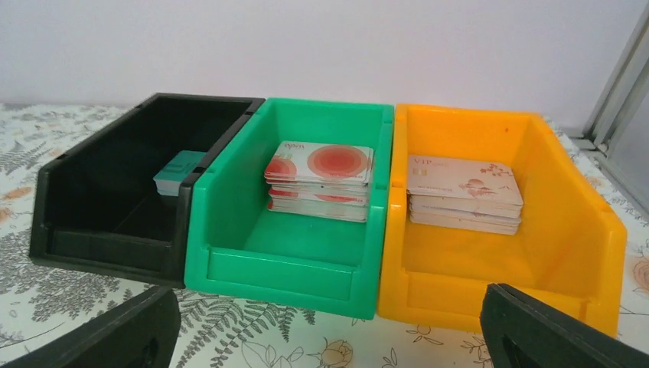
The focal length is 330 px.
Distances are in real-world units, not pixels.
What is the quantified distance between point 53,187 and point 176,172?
4.15 inches

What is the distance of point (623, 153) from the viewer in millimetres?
392

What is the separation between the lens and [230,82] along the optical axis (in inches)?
18.61

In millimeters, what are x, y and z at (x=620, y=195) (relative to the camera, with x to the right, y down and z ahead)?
(276, 8, 305)

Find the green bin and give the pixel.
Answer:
[306,254]

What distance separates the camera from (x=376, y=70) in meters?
0.435

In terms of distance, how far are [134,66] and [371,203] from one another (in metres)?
0.459

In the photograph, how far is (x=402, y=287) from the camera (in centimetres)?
18.5

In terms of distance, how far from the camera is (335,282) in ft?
0.633

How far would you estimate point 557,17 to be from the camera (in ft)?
1.215

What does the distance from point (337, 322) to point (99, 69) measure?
512 millimetres

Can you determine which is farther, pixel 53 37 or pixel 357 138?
pixel 53 37

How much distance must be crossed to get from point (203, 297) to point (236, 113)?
0.174 m

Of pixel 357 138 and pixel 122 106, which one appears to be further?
pixel 122 106

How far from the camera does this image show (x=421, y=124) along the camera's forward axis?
0.952ft

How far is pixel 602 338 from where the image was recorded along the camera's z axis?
6.1 cm

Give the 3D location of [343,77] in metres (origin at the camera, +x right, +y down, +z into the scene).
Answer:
(0.024, -0.149, 0.448)

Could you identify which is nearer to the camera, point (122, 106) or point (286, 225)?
point (286, 225)

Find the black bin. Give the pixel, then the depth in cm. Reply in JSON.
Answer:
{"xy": [99, 192], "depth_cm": 27.0}
